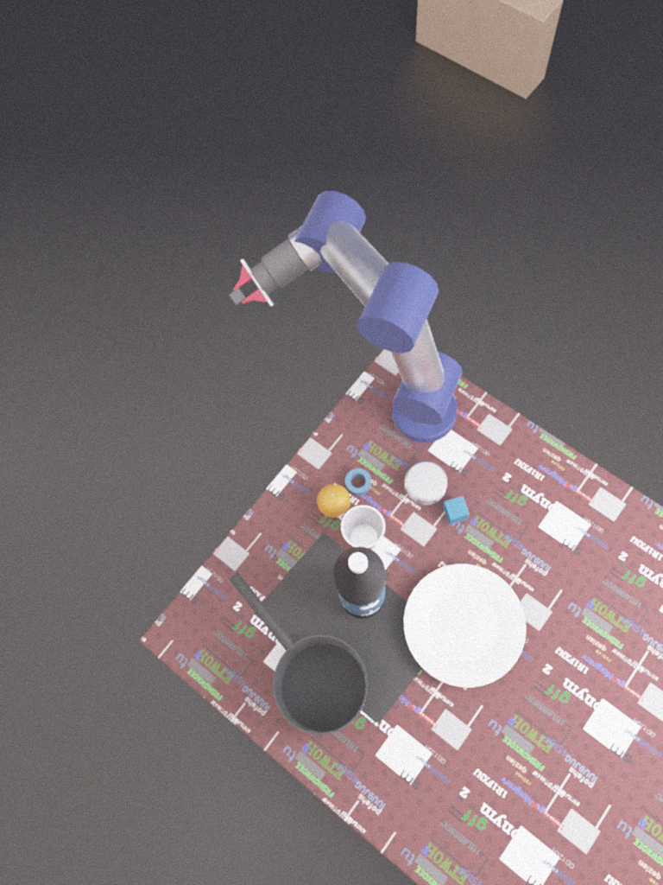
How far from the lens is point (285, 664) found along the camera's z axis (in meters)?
1.466

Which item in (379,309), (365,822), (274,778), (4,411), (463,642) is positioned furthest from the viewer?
(4,411)

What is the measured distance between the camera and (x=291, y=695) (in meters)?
1.476

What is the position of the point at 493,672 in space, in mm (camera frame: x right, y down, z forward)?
(301, 427, 1454)

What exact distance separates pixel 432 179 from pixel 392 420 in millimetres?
1501

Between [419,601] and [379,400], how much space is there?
43.9cm

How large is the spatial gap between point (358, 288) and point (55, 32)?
2.627 meters

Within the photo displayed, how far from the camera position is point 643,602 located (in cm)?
150.2

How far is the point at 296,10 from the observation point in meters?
3.178

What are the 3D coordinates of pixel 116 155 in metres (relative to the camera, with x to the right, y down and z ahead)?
(-0.816, -1.088, 2.968)

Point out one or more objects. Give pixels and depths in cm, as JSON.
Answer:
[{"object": "pot", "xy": [312, 675], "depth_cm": 148.7}, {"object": "bottle", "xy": [360, 582], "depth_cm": 127.9}]

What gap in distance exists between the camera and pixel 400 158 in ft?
9.455

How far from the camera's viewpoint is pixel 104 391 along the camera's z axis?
2.612 meters

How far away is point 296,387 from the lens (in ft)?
8.449

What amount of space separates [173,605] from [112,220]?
5.886 feet

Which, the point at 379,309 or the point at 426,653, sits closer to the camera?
the point at 379,309

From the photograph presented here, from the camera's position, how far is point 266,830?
2.110 metres

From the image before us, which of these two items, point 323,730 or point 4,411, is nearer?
point 323,730
